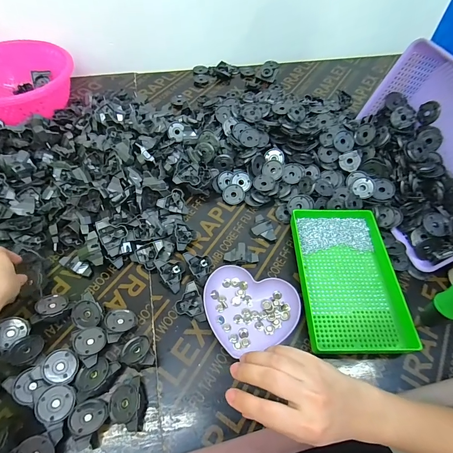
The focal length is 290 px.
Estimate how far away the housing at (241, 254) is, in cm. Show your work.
Opposite edges: (223, 257), (258, 255)
True size ≈ 6.3 cm
Size in the image = √((258 − 223)² + (257 − 255)²) = 35 px
Depth = focal length × true size ÷ size in the image = 290 × 6.3 ÷ 35 = 52.2 cm
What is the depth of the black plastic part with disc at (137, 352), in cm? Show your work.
Opposite edges: (120, 358), (154, 357)
True size ≈ 5.0 cm
Size in the image = √((154 − 120)² + (358 − 357)²) = 34 px
Depth = focal length × true size ÷ size in the image = 290 × 5.0 ÷ 34 = 42.6 cm
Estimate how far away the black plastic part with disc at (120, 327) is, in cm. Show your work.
Opposite edges: (116, 309), (116, 342)
True size ≈ 4.9 cm
Size in the image = 342 − 309 = 33 px
Depth = focal length × true size ÷ size in the image = 290 × 4.9 ÷ 33 = 43.1 cm
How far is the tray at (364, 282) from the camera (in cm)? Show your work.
Opposite edges: (356, 210), (356, 354)
True size ≈ 24.7 cm
Size in the image = 354 − 210 = 144 px
Depth = focal length × true size ÷ size in the image = 290 × 24.7 ÷ 144 = 49.7 cm
